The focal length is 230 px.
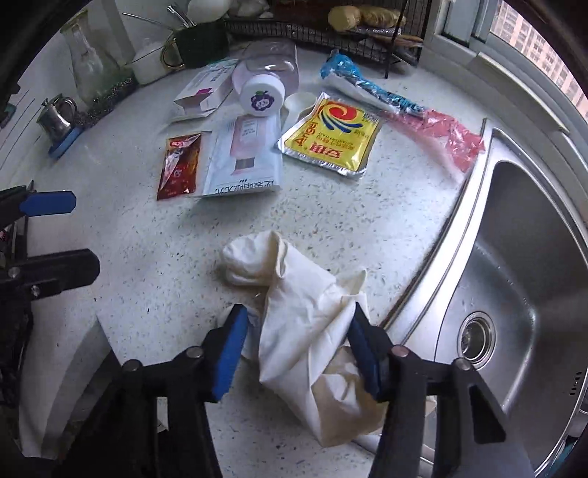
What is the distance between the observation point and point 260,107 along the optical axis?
0.527 feet

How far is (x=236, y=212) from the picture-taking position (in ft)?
0.48

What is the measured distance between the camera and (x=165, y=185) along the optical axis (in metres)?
0.15

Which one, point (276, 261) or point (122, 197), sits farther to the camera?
point (122, 197)

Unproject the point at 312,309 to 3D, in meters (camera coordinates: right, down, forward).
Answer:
(0.008, 0.027, 0.104)

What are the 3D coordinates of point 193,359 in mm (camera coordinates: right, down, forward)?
(-38, 40, 70)

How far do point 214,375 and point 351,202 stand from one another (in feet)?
0.42

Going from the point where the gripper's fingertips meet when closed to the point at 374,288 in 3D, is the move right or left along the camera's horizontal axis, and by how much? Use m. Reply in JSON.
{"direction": "right", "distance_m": 0.046}

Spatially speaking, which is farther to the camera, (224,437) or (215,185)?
(215,185)

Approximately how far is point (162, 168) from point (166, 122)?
0.312ft

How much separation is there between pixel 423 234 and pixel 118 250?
23.2 centimetres

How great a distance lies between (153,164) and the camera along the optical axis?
172 mm

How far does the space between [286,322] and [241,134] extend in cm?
15.7

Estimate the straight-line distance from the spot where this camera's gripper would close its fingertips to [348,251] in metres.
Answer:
0.05

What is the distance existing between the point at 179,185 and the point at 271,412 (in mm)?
171

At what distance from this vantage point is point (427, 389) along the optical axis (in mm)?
61

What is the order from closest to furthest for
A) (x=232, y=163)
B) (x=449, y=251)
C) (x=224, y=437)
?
(x=224, y=437) < (x=449, y=251) < (x=232, y=163)

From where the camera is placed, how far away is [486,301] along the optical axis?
28.6cm

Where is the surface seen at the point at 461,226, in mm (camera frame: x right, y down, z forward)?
(127, -19, 138)

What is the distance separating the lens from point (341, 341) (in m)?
0.10

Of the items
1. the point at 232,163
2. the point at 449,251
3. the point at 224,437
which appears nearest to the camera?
the point at 224,437

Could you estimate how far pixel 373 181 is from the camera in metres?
0.15

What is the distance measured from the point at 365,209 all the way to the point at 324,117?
0.09m

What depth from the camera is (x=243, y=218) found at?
0.476 feet

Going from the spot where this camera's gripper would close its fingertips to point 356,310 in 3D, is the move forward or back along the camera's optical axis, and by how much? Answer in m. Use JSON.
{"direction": "back", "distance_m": 0.027}

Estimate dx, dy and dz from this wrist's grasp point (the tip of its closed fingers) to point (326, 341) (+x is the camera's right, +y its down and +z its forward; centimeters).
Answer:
(1.3, 0.3, -3.7)

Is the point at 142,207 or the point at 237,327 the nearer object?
the point at 237,327
